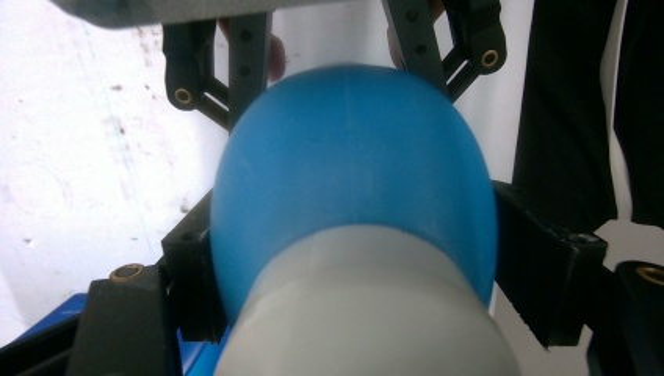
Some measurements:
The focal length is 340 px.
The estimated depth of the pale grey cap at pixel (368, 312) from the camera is 0.047 meters.
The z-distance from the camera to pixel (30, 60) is 0.245 meters.
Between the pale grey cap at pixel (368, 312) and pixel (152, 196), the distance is 0.276 meters.
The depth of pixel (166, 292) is 0.066 meters.
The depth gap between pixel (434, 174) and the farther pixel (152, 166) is 0.200 meters.
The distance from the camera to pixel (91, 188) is 0.279 meters.
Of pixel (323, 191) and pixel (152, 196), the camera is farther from pixel (152, 196).
